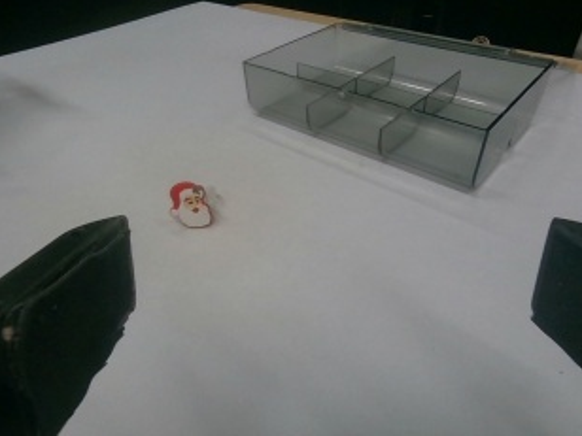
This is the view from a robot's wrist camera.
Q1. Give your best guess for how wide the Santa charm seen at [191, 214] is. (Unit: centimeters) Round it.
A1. 2 cm.

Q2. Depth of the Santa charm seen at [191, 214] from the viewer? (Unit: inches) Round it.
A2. 9 in.

